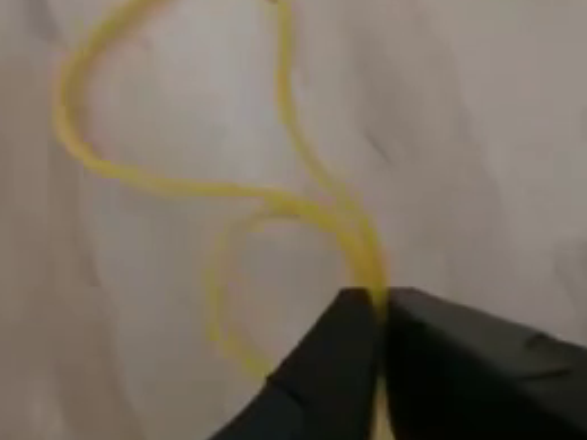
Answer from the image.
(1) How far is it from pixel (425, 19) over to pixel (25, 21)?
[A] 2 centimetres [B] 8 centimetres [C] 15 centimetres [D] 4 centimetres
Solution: B
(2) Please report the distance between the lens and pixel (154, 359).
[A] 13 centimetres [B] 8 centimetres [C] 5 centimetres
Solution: A
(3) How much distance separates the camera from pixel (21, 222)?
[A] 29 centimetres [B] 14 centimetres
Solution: B
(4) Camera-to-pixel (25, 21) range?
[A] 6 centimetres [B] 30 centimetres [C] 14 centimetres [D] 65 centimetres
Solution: C
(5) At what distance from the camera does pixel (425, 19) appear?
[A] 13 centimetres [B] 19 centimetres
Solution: A
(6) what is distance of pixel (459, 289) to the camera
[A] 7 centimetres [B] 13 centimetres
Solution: B
